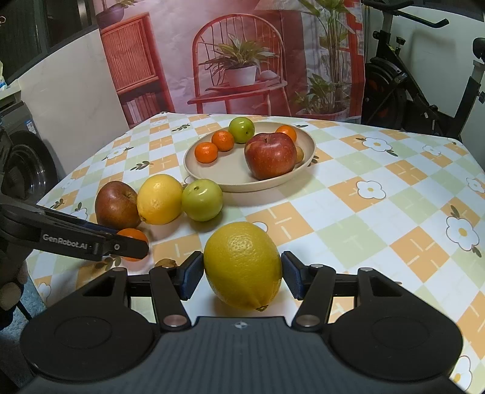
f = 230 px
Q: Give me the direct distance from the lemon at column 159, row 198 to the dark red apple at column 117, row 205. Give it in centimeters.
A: Around 5.5 cm.
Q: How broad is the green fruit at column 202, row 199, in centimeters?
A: Around 4.6 cm.
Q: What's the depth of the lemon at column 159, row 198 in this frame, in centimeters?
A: Around 23.4 cm.
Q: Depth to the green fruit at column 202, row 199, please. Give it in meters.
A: Around 0.235 m.
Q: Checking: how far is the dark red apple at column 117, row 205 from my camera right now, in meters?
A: Around 0.233 m.
